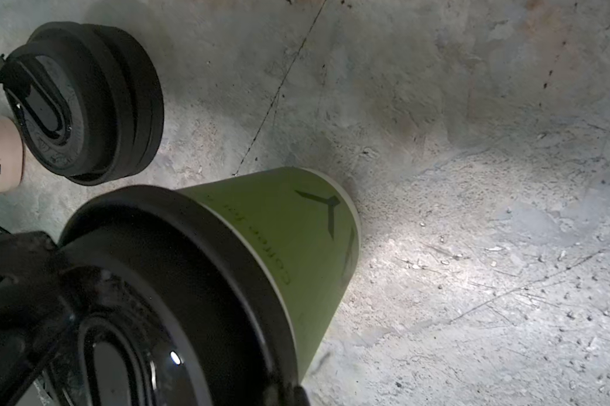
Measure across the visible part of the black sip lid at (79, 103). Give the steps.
Physical size ≈ 9.2 cm
Edges: (20, 130), (155, 70)
Size in pixels = √((155 − 20)² + (130 − 70)²) = 148 px
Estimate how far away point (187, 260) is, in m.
0.10
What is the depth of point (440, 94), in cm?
16.3
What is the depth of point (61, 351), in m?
0.11
